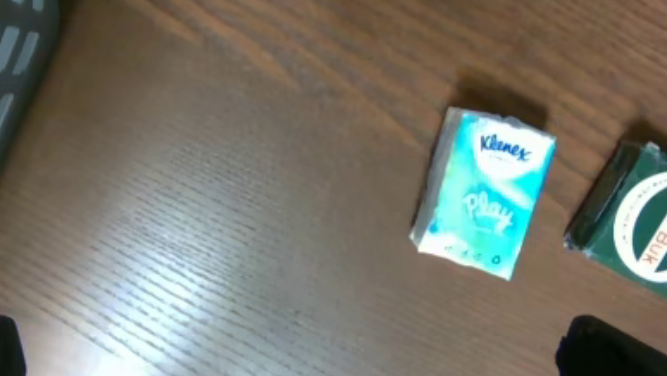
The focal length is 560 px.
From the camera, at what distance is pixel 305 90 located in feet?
0.991

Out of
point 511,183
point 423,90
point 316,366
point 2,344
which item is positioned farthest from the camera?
point 316,366

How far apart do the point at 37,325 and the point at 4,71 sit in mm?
160

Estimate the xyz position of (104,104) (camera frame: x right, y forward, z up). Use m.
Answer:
(-0.127, 0.298, 0.046)

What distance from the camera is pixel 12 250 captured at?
309 mm

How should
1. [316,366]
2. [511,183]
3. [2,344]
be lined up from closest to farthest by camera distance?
[2,344] → [511,183] → [316,366]

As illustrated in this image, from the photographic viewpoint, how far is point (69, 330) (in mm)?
317

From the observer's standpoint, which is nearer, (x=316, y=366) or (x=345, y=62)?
(x=345, y=62)

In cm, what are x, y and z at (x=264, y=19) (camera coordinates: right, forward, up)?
(-3.8, 29.5, 9.1)

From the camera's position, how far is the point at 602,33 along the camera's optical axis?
304 millimetres

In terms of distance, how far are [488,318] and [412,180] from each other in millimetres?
89

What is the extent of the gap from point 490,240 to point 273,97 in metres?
0.134

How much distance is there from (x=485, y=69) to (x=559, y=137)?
2.14 inches

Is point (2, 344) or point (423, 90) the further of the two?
point (423, 90)

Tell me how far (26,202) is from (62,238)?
0.095ft

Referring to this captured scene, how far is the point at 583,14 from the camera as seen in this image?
30.2 cm

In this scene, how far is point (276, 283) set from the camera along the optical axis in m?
0.318

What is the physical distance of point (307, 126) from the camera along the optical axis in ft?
1.001

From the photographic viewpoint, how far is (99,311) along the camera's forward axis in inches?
12.46

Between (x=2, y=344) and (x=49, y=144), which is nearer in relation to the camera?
(x=2, y=344)

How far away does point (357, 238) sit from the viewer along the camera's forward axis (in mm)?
316

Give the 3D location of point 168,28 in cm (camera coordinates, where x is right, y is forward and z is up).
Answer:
(-9.0, 29.3, 8.7)

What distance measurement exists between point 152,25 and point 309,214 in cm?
13.5
